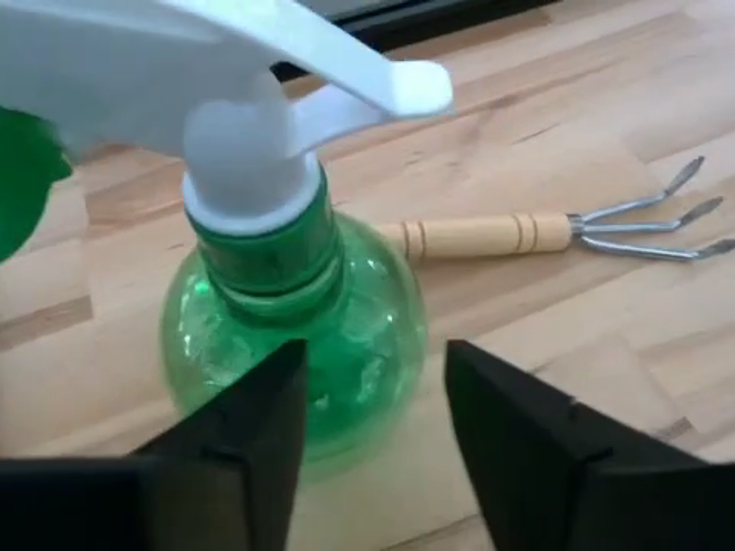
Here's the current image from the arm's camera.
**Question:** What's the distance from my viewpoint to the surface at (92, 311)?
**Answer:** 20.8 cm

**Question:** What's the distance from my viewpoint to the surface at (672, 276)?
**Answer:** 22.6 cm

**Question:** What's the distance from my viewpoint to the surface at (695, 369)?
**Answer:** 20.5 cm

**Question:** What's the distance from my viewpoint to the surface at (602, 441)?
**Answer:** 6.4 cm

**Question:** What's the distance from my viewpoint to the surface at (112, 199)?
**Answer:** 23.8 cm

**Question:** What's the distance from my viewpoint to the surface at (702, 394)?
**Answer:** 20.0 cm

